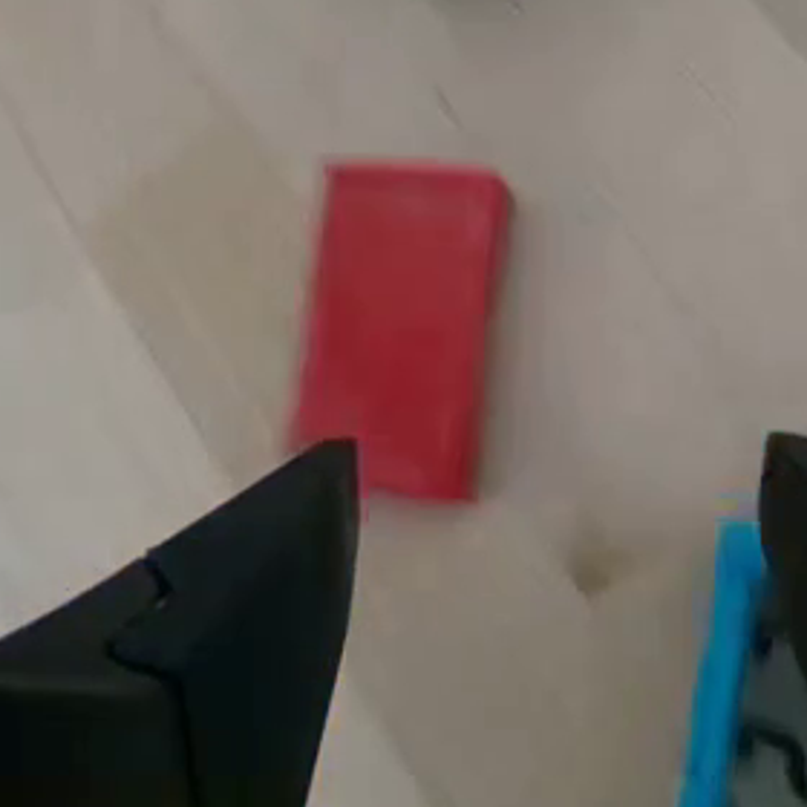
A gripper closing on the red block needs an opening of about 3.4 centimeters.
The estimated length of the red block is 6.1 centimeters.
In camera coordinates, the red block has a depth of 17.1 centimeters.
